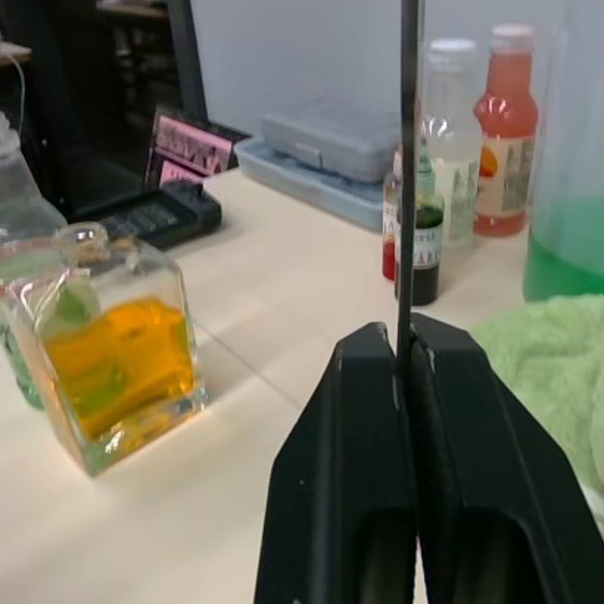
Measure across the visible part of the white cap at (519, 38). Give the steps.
Actual size ≈ 3.8 cm
Endpoints: (492, 38), (534, 38)
Size in pixels = 534 - 492 = 42 px
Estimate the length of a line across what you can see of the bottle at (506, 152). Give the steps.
Actual size ≈ 20.5 cm
Endpoints: (506, 25), (506, 234)
Size in pixels = 234 - 25 = 209 px
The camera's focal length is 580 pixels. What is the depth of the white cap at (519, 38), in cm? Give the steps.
Distance from the camera = focal length × actual size / size in pixels = 580 × 3.8 / 42 = 52.5 cm
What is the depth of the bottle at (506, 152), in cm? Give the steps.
Distance from the camera = focal length × actual size / size in pixels = 580 × 20.5 / 209 = 56.9 cm
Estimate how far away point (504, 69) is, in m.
0.527
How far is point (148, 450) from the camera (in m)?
0.373
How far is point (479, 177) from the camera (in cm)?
57.3
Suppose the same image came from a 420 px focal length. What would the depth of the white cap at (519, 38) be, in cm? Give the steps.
Distance from the camera = focal length × actual size / size in pixels = 420 × 3.8 / 42 = 38.0 cm
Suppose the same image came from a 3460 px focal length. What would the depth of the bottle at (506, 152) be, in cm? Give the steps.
Distance from the camera = focal length × actual size / size in pixels = 3460 × 20.5 / 209 = 339.4 cm
